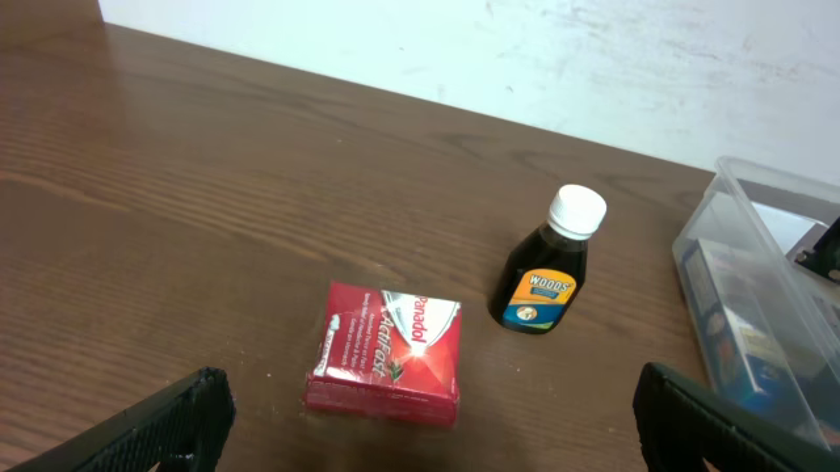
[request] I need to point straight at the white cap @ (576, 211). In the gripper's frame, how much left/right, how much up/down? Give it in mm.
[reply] Right by 90 millimeters / down by 24 millimeters.
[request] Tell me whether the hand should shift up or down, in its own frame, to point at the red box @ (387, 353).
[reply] Down.
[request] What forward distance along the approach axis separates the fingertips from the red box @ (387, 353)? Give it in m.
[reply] 0.115 meters.
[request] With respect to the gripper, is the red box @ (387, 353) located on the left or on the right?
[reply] Left.
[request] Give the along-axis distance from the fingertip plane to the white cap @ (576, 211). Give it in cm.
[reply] 16.0 centimeters.
